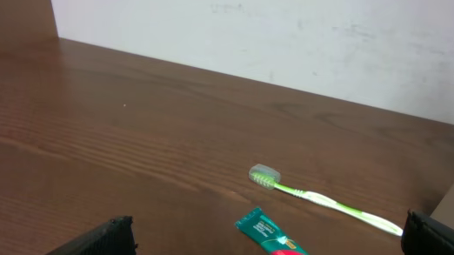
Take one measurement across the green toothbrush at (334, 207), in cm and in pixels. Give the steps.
Physical size ≈ 18.8 cm
Edge pixels: (250, 169), (397, 235)
Apparent size = sqrt((397 - 250)^2 + (235 - 169)^2) = 161 px
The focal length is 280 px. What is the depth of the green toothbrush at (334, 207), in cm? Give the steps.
Distance = focal length * physical size / apparent size = 280 * 18.8 / 161 = 32.7 cm
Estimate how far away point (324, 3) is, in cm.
52.9
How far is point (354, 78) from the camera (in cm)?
59.3
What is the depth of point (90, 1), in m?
0.595
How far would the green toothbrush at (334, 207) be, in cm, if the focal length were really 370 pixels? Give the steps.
Distance = focal length * physical size / apparent size = 370 * 18.8 / 161 = 43.2 cm
